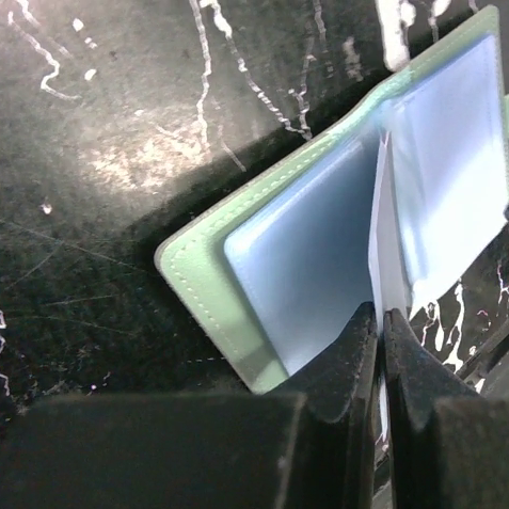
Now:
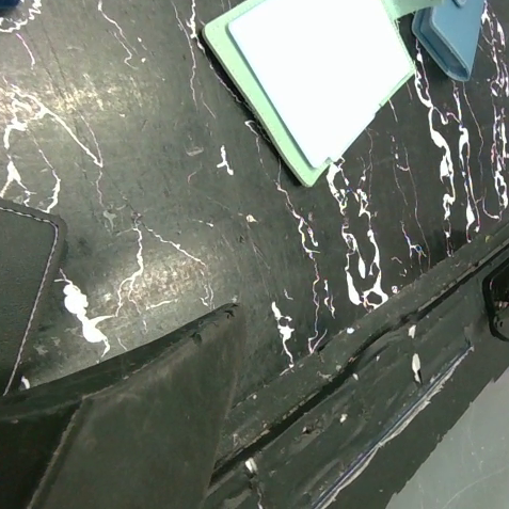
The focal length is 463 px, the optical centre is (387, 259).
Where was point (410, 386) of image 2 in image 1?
hidden
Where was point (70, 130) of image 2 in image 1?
out of view
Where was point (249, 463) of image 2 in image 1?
out of view
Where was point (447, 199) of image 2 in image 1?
out of view
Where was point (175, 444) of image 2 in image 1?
on the gripper
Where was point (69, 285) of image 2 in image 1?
out of view
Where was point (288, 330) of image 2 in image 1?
hidden
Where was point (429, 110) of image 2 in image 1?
out of view
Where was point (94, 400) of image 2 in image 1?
on the gripper
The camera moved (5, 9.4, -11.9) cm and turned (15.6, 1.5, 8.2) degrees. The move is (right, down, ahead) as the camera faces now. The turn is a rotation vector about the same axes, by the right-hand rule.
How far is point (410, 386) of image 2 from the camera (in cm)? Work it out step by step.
In image 1: hidden, so can't triangulate
Estimated depth: about 39.3 cm
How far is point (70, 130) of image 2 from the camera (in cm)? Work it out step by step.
In image 1: out of view, so can't triangulate
Estimated depth: about 19.6 cm
